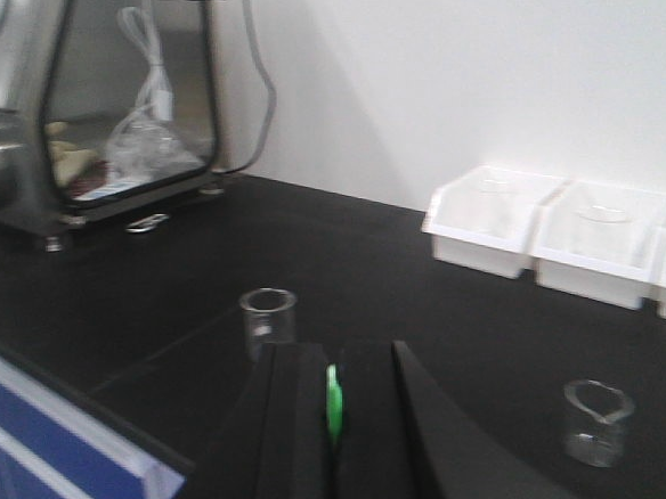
the surface at [271, 215] z distance from camera: 111 centimeters
measured distance the surface at [258, 316] to the surface at [561, 71]: 65 centimeters
closer to viewer the surface at [561, 71] vs the surface at [299, 416]: The surface at [299, 416]
the surface at [274, 389] camera range: 10 centimeters
